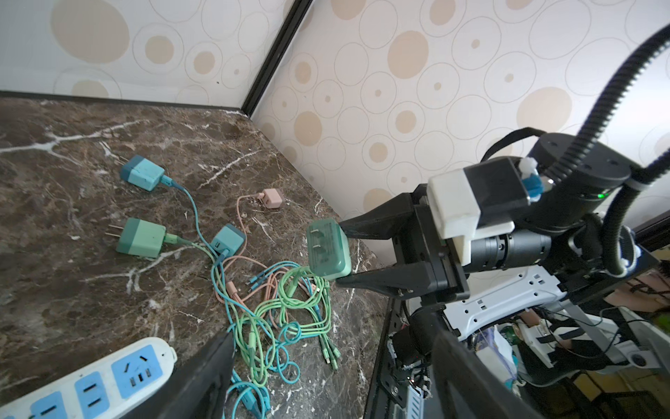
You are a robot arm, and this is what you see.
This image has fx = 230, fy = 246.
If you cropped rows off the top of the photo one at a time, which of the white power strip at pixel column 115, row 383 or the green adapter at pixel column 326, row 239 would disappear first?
the green adapter
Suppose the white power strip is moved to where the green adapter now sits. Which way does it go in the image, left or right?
right
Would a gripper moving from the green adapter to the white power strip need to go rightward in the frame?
no
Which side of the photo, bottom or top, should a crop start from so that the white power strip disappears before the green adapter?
bottom
